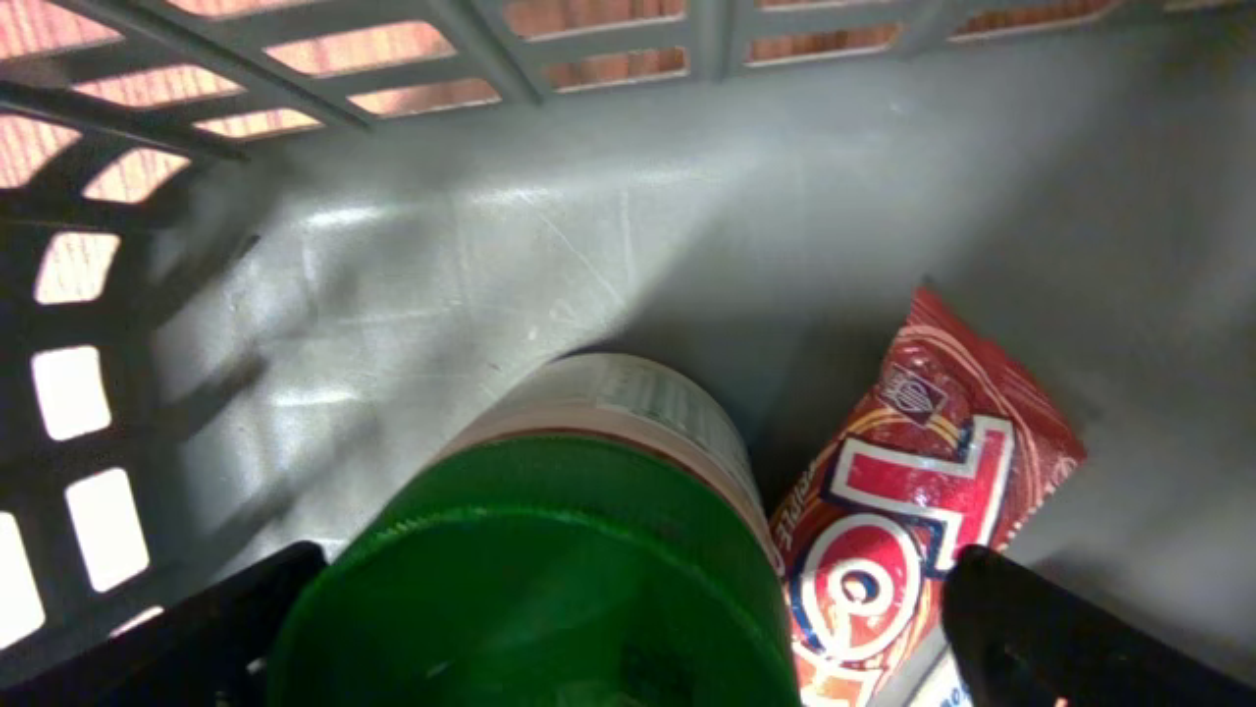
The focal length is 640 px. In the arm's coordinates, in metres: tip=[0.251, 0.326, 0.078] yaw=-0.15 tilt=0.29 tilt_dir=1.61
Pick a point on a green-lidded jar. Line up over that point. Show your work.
Green-lidded jar: at (550, 590)
Where the gripper would land: (626, 579)
Error right in the image: about -0.007 m
Error up in the image: about 0.012 m
Image right, in the arm's axes = (cos(yaw), sin(yaw)) = (cos(-0.15), sin(-0.15)) = (0.989, -0.149)
Image up, in the arm's axes = (-sin(yaw), cos(yaw)) = (0.149, 0.989)
Move = error right * image right + error up * image up = -0.007 * (0.989, -0.149) + 0.012 * (0.149, 0.989) = (-0.005, 0.013) m
New position = tip + move = (0.251, 0.326) + (-0.005, 0.013) = (0.246, 0.339) m
Distance to move = sqrt((-0.005)^2 + 0.013^2) = 0.014 m
Lined up before moving (within 0.02 m)? 0.014 < 0.02, so yes
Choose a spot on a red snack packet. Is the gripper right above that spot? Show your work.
Red snack packet: at (913, 491)
Where the gripper would land: (626, 579)
Error right in the image: about 0.054 m
Error up in the image: about 0.002 m
Image right, in the arm's axes = (cos(yaw), sin(yaw)) = (cos(-0.15), sin(-0.15)) = (0.989, -0.149)
Image up, in the arm's axes = (-sin(yaw), cos(yaw)) = (0.149, 0.989)
Move = error right * image right + error up * image up = 0.054 * (0.989, -0.149) + 0.002 * (0.149, 0.989) = (0.054, -0.006) m
New position = tip + move = (0.251, 0.326) + (0.054, -0.006) = (0.305, 0.320) m
Distance to move = sqrt(0.054^2 + (-0.006)^2) = 0.054 m
Lined up (within 0.02 m)? 0.054 >= 0.02, so no
